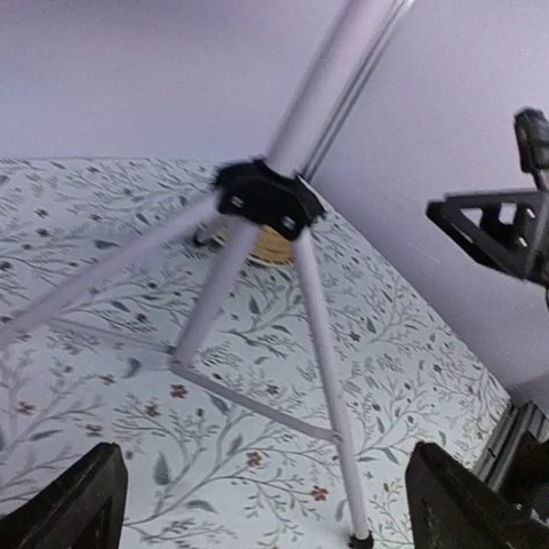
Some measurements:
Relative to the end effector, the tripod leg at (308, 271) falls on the right.
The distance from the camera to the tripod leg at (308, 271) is 8.7 inches.
